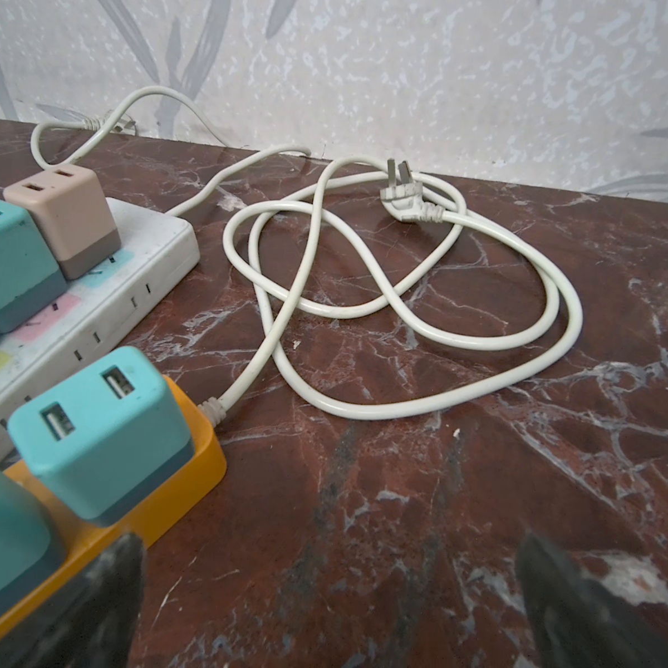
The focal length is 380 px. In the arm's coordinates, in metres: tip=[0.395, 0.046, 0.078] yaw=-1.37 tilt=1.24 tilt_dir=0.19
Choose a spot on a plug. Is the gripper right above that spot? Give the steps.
Plug: at (408, 199)
Going straight down, the gripper lands at: (316, 613)
Offset right in the image ≈ 0.072 m
Offset up in the image ≈ 0.256 m
Image right, in the arm's axes = (cos(yaw), sin(yaw)) = (cos(-1.37), sin(-1.37)) = (0.199, -0.980)
Image up, in the arm's axes = (-sin(yaw), cos(yaw)) = (0.980, 0.199)
Move = offset right × image right + offset up × image up = 0.072 × (0.199, -0.980) + 0.256 × (0.980, 0.199) = (0.265, -0.020) m
Goal = tip + move = (0.395, 0.046) + (0.265, -0.020) = (0.660, 0.026) m
Length of the move = √(0.265² + (-0.020)²) = 0.266 m
Lined up (within 0.02 m)? 0.266 ≥ 0.02, so no
